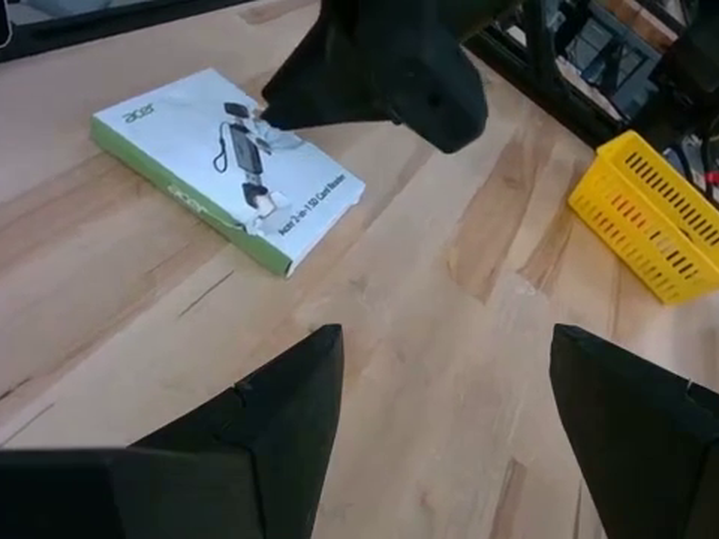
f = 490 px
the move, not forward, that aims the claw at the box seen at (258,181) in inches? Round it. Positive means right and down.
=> (-3, 0)
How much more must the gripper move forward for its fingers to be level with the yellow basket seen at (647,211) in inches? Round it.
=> 11
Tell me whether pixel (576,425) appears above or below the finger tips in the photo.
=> below
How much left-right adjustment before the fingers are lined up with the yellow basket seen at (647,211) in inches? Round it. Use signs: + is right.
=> 7
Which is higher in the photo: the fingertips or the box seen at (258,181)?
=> the box seen at (258,181)
